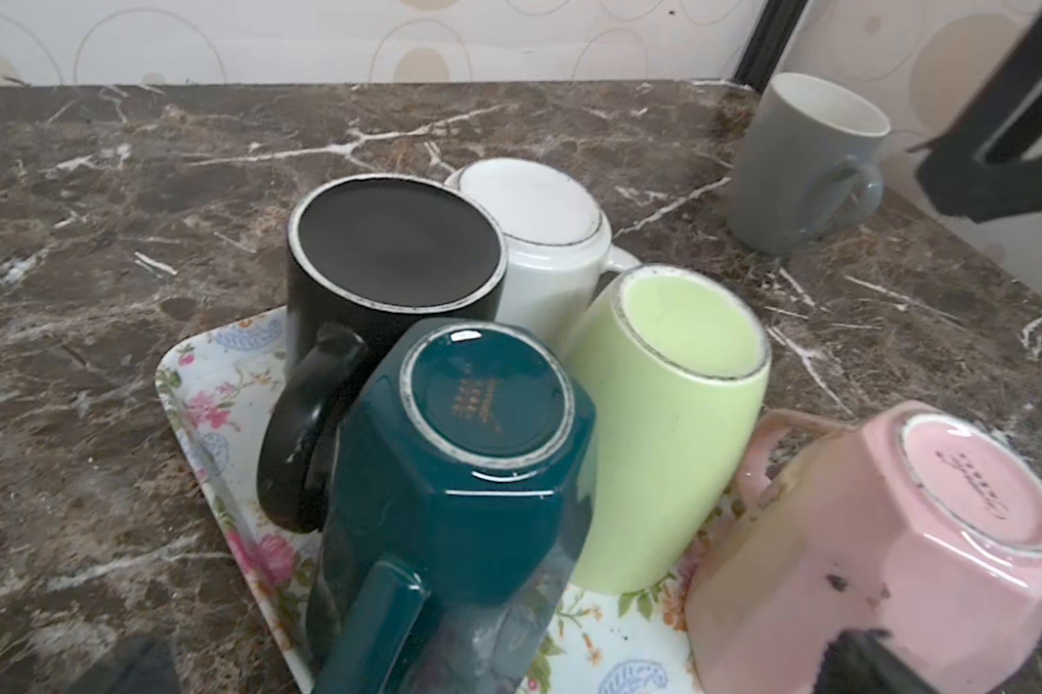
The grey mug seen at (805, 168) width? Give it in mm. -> 96 mm
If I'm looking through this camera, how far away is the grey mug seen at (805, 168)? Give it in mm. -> 432 mm
